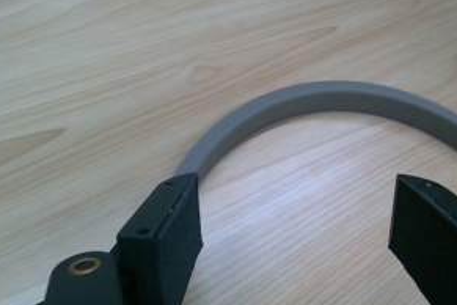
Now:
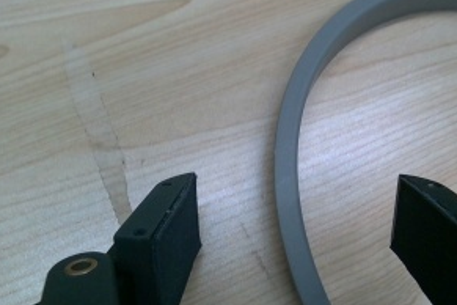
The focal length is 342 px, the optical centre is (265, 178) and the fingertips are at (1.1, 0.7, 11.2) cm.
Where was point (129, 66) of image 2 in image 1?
out of view
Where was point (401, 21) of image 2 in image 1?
[274, 127]
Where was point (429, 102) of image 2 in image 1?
[305, 204]
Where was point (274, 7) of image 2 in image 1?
[150, 127]
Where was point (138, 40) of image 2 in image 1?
[4, 179]
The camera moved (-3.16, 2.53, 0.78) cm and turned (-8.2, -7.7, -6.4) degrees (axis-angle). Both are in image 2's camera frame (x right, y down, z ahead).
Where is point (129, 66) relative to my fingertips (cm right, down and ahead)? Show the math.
Match in image 1: out of view, so can't triangulate
Depth by eye ≈ 13.1 cm
Right of the camera = (x - centre x) × depth / focal length = (129 - 265) × 13.1 / 342 = -5.2 cm
Down from the camera = (y - centre y) × depth / focal length = (66 - 178) × 13.1 / 342 = -4.3 cm
Offset = (right, down, depth) - fingertips = (-5.2, -4.3, 13.1) - (1.1, 0.7, 11.2) = (-6.3, -5.0, 1.9) cm
Would the fingertips close on that exact spot? no
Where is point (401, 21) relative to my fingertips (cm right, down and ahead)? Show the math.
Match in image 1: (274, 127)
Lens distortion: small
Without the rotation = (274, 127) rotated by (8.2, 7.7, 6.4) degrees = (330, 78)
Disparity in x = 330 - 401 = -71 px
Pixels from centre = 330 - 265 = 65 px
Depth = (focal length × move right - pixels from centre × move ahead) / disparity = (342 × (-3.16) - 65 × 0.78) / (-71) = (-1080.72 - 50.7) / (-71) = -1131.42 / (-71) = 15.9 cm
Right of the camera = (x - centre x) × depth / focal length = (401 - 265) × 15.9 / 342 = 6.3 cm
Down from the camera = (y - centre y) × depth / focal length = (21 - 178) × 15.9 / 342 = -7.3 cm
Offset = (right, down, depth) - fingertips = (6.3, -7.3, 15.9) - (1.1, 0.7, 11.2) = (5.2, -8.0, 4.7) cm
Would the fingertips close on that exact spot? no
